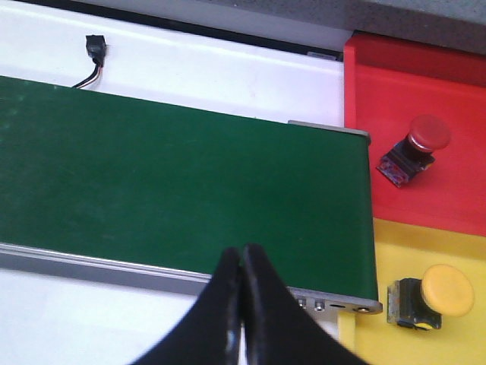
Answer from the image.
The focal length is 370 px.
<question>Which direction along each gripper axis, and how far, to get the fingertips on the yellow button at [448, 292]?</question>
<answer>right 14.7 cm; down 10.6 cm; forward 13.0 cm</answer>
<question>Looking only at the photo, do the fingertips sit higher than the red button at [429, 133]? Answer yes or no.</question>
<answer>no</answer>
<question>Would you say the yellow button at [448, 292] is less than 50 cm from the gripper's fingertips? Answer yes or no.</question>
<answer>yes</answer>
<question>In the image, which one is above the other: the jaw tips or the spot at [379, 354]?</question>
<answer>the jaw tips</answer>
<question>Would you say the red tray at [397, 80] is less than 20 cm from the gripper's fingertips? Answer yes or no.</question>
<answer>no</answer>
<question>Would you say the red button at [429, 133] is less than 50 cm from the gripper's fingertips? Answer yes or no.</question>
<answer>yes</answer>
